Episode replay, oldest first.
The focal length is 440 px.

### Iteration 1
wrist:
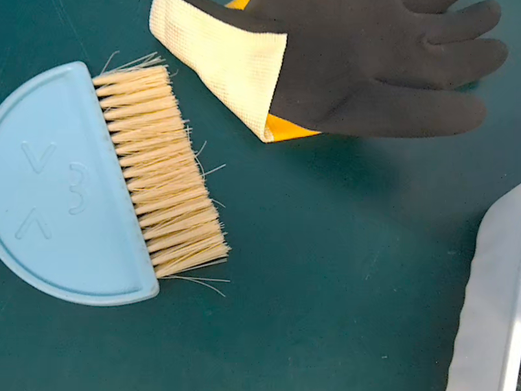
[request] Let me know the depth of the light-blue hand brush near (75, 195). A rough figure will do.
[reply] 22 centimeters.
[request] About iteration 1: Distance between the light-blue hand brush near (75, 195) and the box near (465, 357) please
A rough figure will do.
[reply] 21 centimeters.

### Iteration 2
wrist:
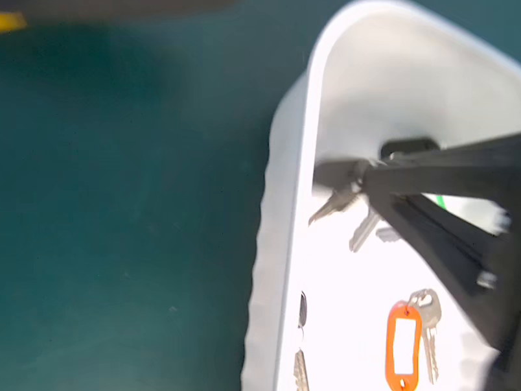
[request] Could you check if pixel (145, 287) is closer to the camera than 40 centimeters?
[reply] Yes.
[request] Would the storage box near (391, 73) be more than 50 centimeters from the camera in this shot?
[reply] No.
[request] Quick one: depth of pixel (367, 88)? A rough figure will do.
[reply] 21 centimeters.
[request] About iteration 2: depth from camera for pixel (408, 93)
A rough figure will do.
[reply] 22 centimeters.
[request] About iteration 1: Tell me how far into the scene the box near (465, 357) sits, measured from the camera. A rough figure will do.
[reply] 21 centimeters.
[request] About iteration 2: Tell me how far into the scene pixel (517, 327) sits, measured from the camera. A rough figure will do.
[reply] 12 centimeters.
